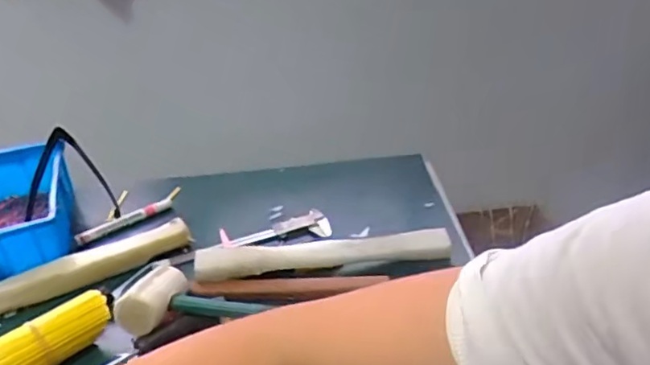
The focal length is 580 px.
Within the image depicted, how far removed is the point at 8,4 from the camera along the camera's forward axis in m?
1.358

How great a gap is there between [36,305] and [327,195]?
420mm

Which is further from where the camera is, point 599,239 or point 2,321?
point 2,321

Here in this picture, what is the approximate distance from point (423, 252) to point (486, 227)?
0.795 metres

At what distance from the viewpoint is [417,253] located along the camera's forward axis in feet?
2.297

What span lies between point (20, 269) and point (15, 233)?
0.164ft

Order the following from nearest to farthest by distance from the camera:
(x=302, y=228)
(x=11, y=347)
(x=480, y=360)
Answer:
(x=480, y=360) → (x=11, y=347) → (x=302, y=228)

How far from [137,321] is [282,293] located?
0.507 ft

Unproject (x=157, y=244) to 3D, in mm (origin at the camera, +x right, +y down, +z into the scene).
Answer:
(-217, 81, 754)

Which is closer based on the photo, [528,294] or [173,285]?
[528,294]

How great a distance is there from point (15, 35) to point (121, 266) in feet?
3.323

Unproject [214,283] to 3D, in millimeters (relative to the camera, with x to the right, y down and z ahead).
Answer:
(-128, 117, 676)

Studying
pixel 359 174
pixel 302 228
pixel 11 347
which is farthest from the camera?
pixel 359 174

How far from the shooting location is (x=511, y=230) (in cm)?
148.0

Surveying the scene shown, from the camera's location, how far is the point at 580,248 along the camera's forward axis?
0.825 feet

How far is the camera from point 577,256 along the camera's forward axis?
25.0 centimetres

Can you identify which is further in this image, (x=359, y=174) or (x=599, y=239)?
(x=359, y=174)

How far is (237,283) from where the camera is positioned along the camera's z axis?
0.668m

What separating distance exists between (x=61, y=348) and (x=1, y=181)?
0.472m

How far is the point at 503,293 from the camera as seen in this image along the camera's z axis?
0.270 meters

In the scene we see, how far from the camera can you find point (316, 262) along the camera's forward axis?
0.697 m

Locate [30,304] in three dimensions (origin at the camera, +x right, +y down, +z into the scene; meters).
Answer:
(-0.350, 0.145, 0.695)

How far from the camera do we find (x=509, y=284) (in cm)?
27.0
